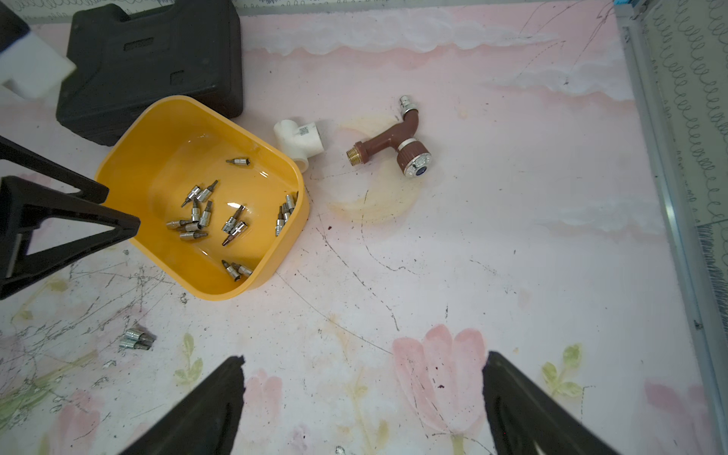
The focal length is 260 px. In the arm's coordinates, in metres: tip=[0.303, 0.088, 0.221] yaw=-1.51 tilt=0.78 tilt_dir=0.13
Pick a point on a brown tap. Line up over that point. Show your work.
Brown tap: pixel (398, 138)
Spot straight below the gripper: (375, 329)
Error right in the picture ≈ 0.032 m
Error up in the picture ≈ 0.213 m
Picture right, in the arm's axes = (cos(yaw), sin(yaw)) = (cos(-1.51), sin(-1.51)) = (0.061, -0.998)
Picture up, in the arm's axes = (-sin(yaw), cos(yaw)) = (0.998, 0.061)
Move = error right × picture right + error up × picture up = 0.032 × (0.061, -0.998) + 0.213 × (0.998, 0.061) = (0.215, -0.019) m
New position = tip + move = (0.303, 0.088) + (0.215, -0.019) = (0.518, 0.069) m
Length of the move = √(0.215² + (-0.019)²) = 0.216 m
Lined up to begin with (within 0.02 m)? 0.216 ≥ 0.02, so no
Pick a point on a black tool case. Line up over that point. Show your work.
Black tool case: pixel (165, 51)
Spot straight below the gripper: (375, 329)
Error right in the picture ≈ -0.276 m
Error up in the picture ≈ 0.325 m
Picture right, in the arm's axes = (cos(yaw), sin(yaw)) = (cos(-1.51), sin(-1.51)) = (0.061, -0.998)
Picture up, in the arm's axes = (-sin(yaw), cos(yaw)) = (0.998, 0.061)
Move = error right × picture right + error up × picture up = -0.276 × (0.061, -0.998) + 0.325 × (0.998, 0.061) = (0.308, 0.295) m
New position = tip + move = (0.303, 0.088) + (0.308, 0.295) = (0.611, 0.383) m
Length of the move = √(0.308² + 0.295²) = 0.426 m
Lined up to begin with (within 0.02 m)? 0.426 ≥ 0.02, so no
